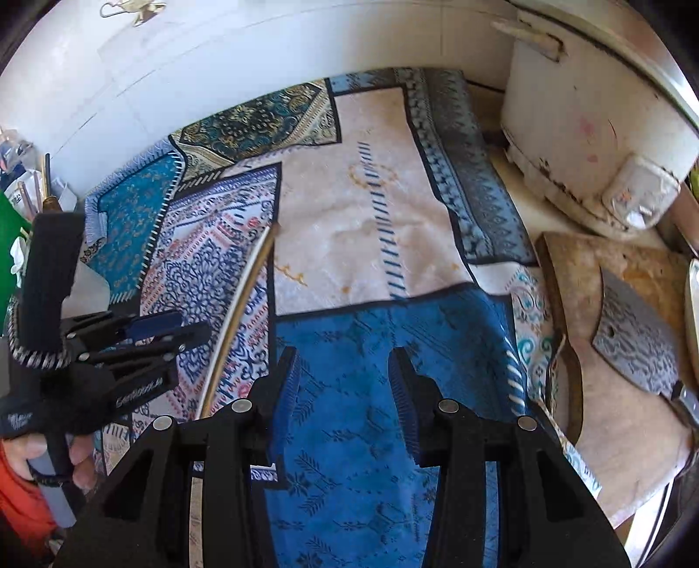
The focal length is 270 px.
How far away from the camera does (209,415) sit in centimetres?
18.4

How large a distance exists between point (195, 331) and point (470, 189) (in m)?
0.284

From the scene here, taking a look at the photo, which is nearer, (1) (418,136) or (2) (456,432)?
(2) (456,432)

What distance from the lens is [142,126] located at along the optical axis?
27.2 cm

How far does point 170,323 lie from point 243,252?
0.313 ft

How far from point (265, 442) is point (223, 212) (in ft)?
0.869

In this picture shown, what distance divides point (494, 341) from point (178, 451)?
18.6cm

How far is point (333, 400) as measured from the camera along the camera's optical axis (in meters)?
0.180

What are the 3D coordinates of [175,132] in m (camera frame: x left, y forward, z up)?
(0.241, 0.288, 0.227)

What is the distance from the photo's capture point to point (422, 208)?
0.230 meters

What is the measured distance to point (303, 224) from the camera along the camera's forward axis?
24.7cm

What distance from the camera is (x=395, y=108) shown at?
28.1 centimetres

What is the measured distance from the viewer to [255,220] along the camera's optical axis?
26.3 centimetres

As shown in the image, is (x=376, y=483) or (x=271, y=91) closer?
(x=376, y=483)

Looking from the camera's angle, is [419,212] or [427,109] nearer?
[419,212]

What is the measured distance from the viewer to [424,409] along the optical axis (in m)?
0.077

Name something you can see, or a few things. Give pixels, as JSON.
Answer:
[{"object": "cleaver", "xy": [638, 337]}, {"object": "wooden board", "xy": [612, 437]}, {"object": "worn rice cooker", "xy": [599, 131]}]

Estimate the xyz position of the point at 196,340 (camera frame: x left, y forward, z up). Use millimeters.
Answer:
(106, 175, -38)
